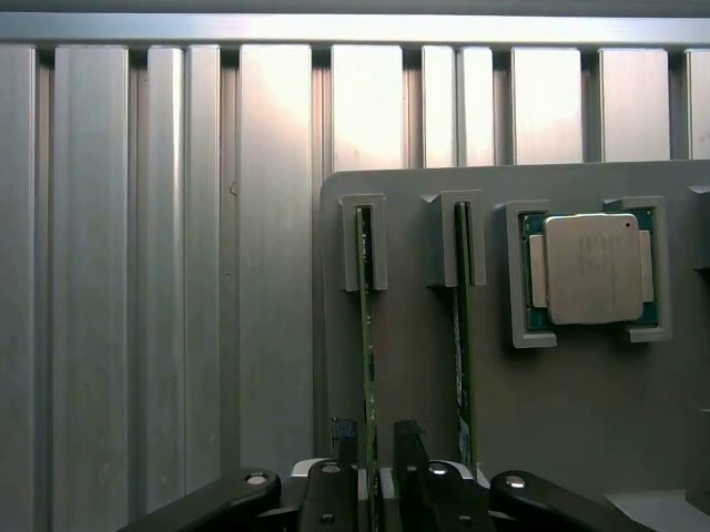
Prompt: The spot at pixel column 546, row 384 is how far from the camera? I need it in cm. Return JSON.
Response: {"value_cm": 18.1}

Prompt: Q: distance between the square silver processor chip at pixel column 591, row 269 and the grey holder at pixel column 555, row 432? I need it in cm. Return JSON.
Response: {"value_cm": 7.0}

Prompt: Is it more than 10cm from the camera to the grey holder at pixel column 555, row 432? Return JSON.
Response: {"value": true}

